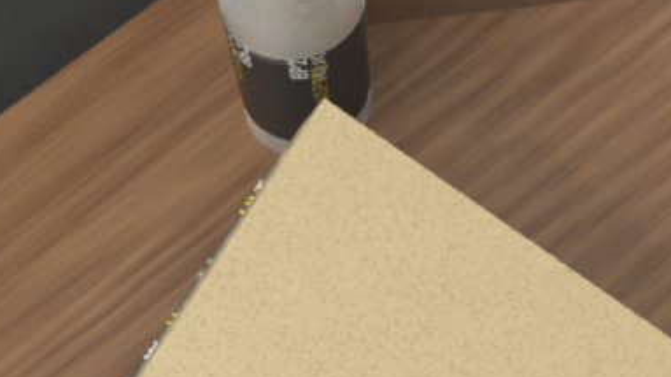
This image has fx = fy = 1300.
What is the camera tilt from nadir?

approximately 26°

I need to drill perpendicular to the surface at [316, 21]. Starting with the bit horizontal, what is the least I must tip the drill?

approximately 28°

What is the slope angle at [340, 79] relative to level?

approximately 90°

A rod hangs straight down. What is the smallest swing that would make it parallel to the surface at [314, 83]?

approximately 0°

